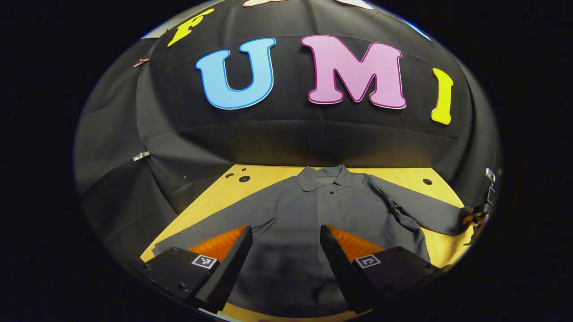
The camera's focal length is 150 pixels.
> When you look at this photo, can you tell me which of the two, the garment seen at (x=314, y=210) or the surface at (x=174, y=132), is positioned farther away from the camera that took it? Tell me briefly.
The surface at (x=174, y=132).
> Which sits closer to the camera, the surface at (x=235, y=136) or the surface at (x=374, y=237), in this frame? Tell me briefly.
Going with the surface at (x=374, y=237).
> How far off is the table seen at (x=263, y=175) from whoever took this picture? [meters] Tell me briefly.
0.616 m or so.
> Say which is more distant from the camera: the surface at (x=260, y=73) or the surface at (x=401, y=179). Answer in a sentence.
The surface at (x=401, y=179) lies farther out.
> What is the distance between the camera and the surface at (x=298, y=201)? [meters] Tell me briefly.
About 0.442 m from the camera.
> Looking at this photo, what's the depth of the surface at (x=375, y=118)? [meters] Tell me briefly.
0.407 m or so.
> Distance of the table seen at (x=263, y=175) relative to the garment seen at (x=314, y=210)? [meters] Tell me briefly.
Looks like 0.300 m.
